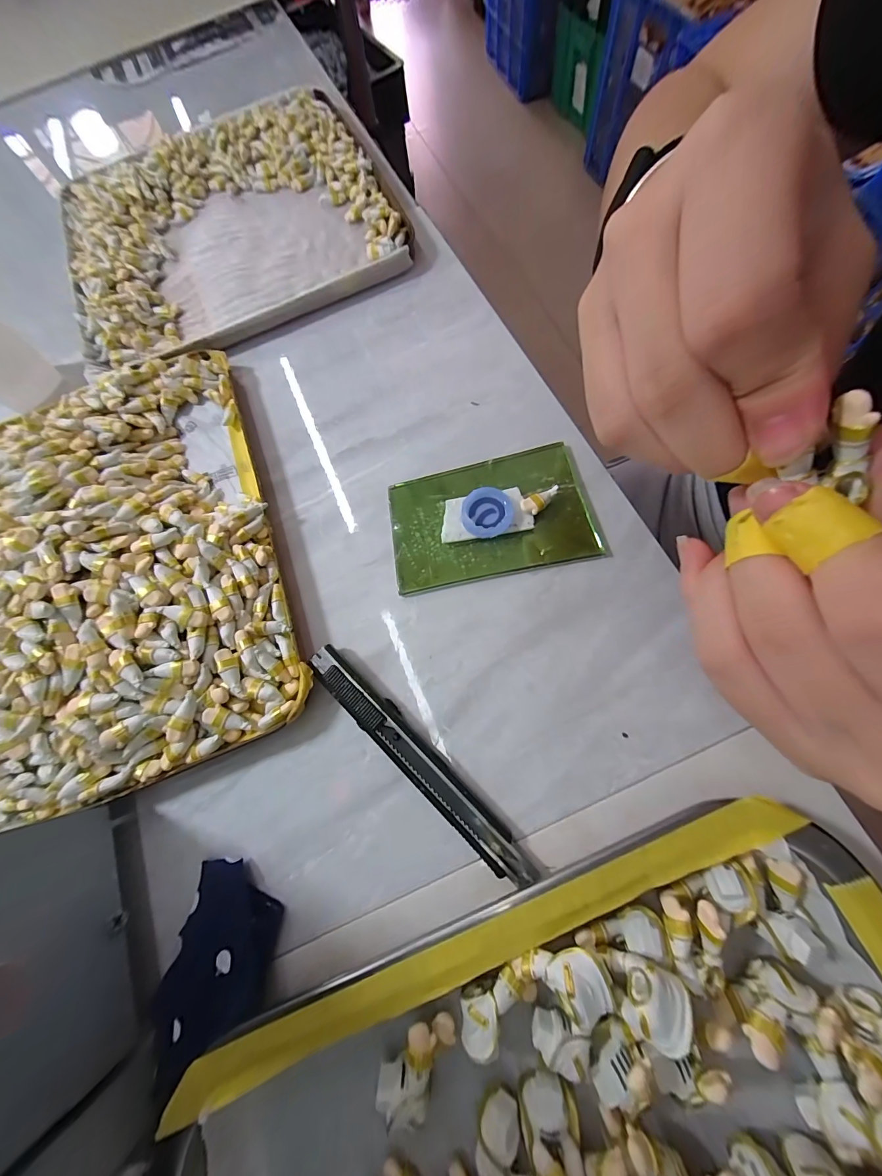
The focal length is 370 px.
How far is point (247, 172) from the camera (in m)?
0.268
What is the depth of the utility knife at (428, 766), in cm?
16.8
